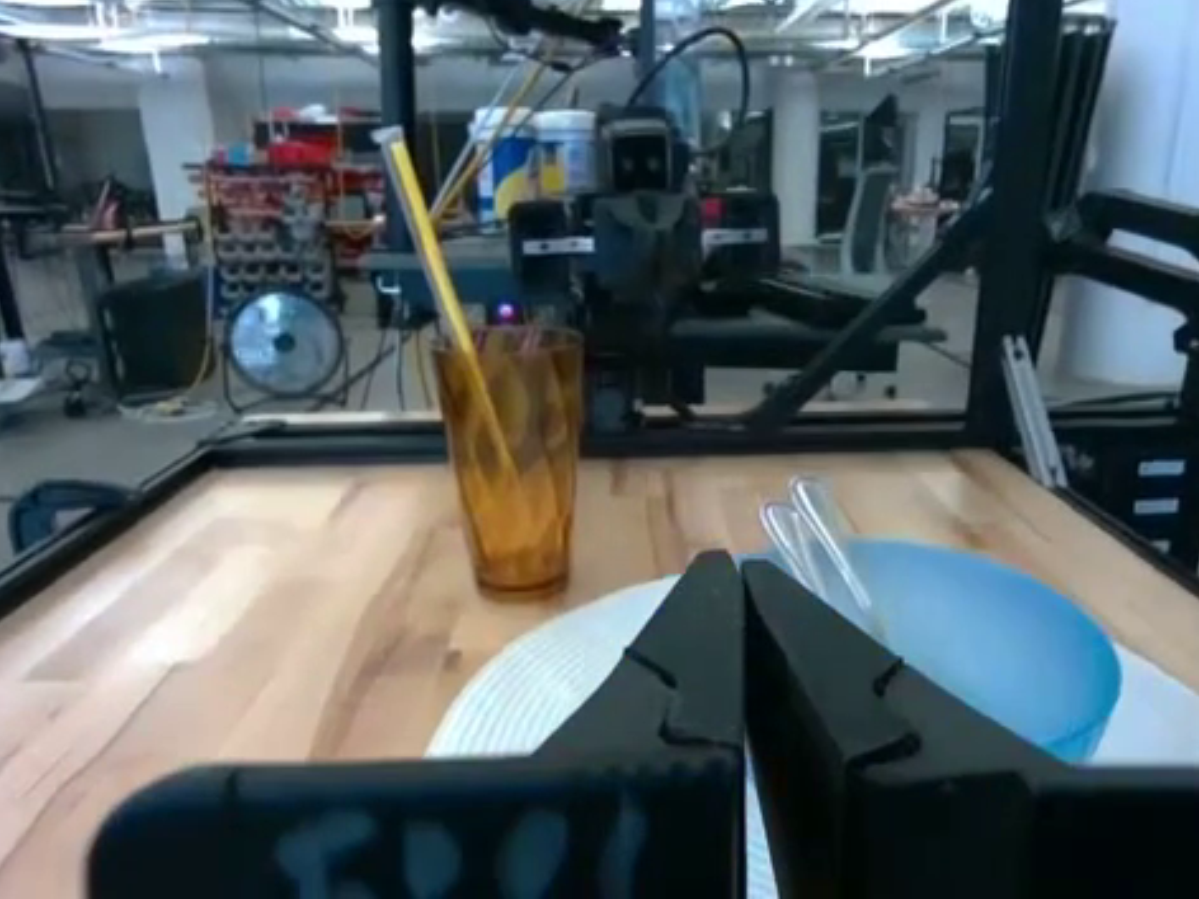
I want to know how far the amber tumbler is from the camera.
41.9cm

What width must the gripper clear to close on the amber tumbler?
6.4cm

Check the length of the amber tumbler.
14.4cm

